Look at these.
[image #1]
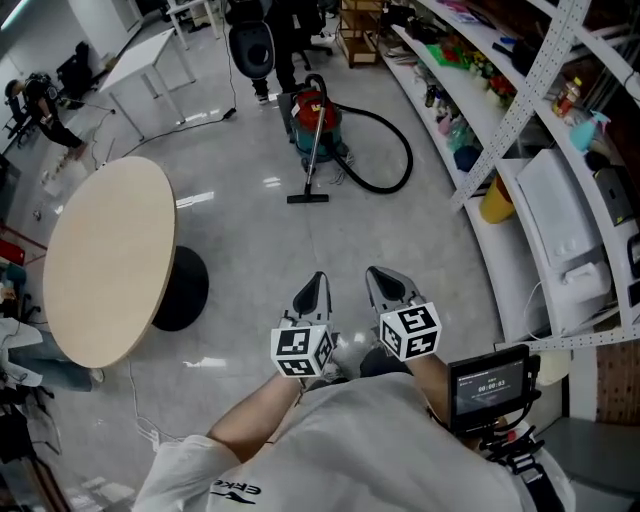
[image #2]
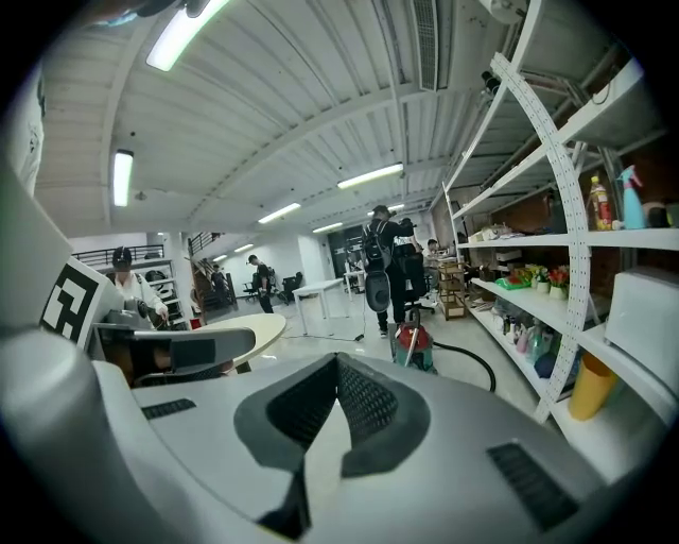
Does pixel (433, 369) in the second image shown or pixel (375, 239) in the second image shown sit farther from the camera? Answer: pixel (375, 239) in the second image shown
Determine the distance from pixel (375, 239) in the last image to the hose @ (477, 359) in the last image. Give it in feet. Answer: 5.1
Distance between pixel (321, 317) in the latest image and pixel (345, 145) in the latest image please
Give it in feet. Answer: 10.4
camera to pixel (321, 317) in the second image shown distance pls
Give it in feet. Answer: 10.8
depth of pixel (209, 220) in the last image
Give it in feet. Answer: 10.7
